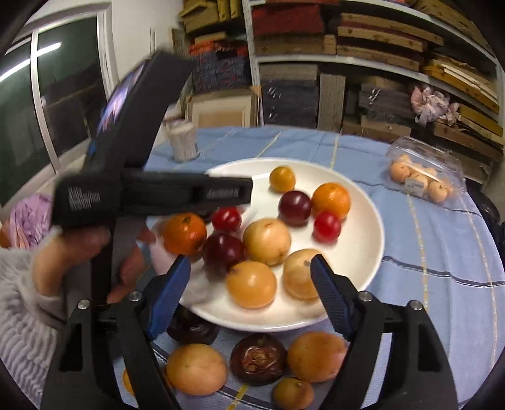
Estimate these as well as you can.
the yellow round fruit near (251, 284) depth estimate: 6 inches
